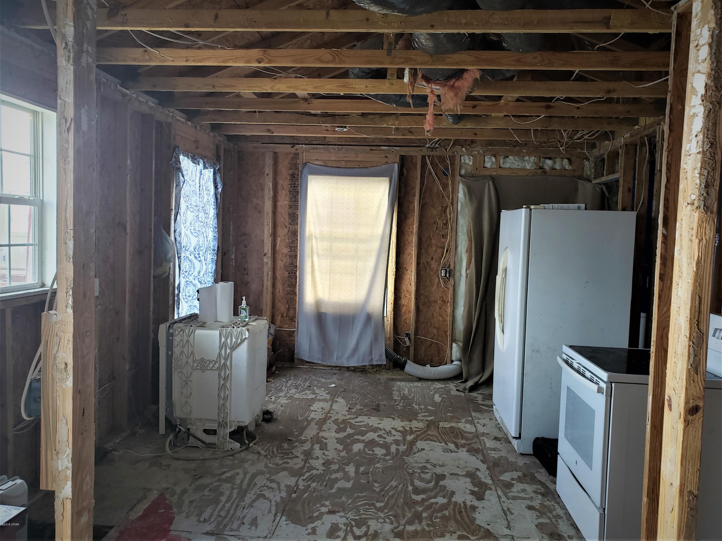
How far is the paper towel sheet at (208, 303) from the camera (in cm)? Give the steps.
Edge pixels: (207, 286), (207, 322)
Physical span: about 25.7 cm
Span in the image = 322 - 286 = 36 px
Focal length: about 540 px
Depth = focal length * physical span / span in the image = 540 * 25.7 / 36 = 385.5 cm
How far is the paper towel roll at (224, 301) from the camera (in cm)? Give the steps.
Edge pixels: (224, 281), (224, 321)
Physical span: about 29.4 cm
Span in the image = 321 - 281 = 40 px
Depth = focal length * physical span / span in the image = 540 * 29.4 / 40 = 396.9 cm
